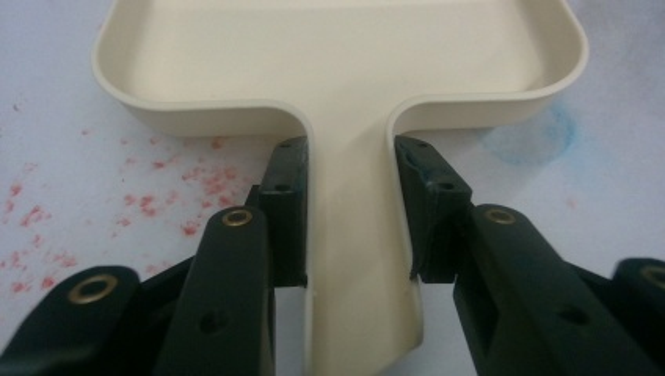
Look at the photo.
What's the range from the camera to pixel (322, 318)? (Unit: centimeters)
~9.6 centimeters.
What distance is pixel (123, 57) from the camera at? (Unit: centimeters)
~12.0 centimeters.
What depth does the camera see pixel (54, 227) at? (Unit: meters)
~0.130 meters.
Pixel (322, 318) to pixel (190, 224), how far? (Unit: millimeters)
~66 millimeters.
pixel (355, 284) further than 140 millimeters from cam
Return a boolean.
False
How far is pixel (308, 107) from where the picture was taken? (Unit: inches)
~4.9 inches.
